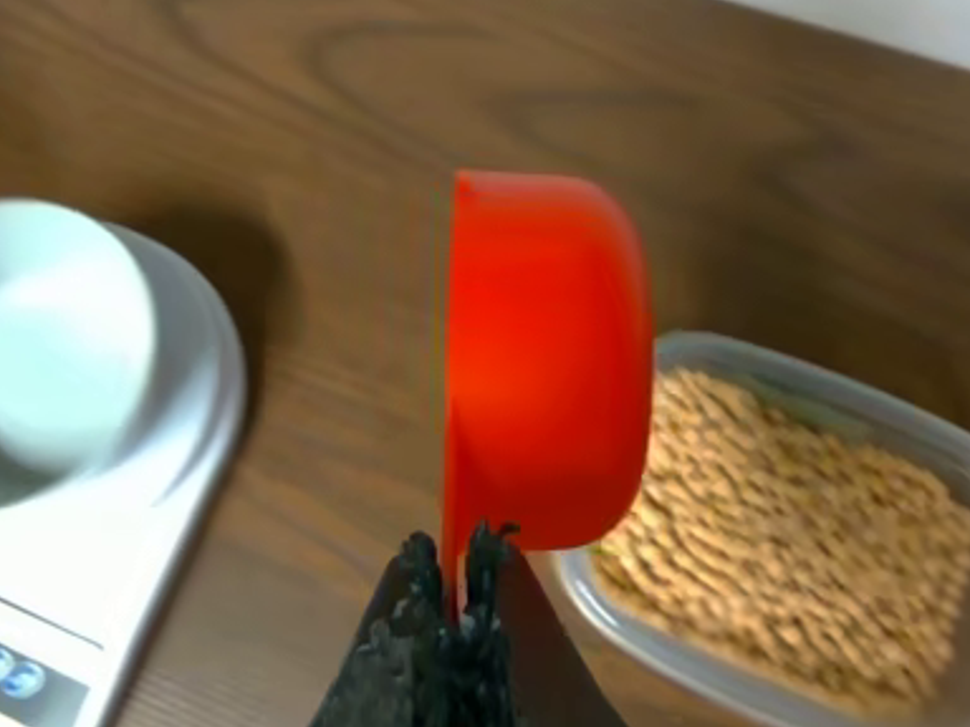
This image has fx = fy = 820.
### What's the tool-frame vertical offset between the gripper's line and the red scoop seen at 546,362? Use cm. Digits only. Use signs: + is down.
-2

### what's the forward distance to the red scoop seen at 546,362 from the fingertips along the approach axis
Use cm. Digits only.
2

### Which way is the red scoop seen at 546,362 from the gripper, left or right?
right

